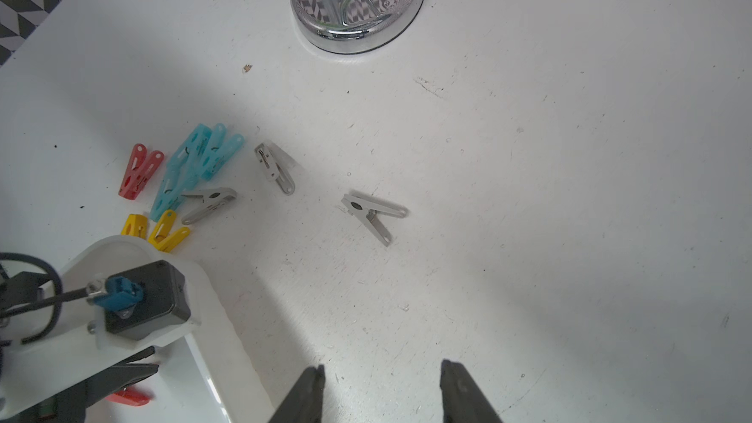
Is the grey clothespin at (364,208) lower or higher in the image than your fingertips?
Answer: higher
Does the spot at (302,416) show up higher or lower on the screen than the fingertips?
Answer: lower
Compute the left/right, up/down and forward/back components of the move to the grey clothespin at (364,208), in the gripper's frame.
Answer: 0.1 inches right, 1.0 inches down, 6.4 inches forward
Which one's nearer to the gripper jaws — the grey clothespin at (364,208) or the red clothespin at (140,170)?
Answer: the grey clothespin
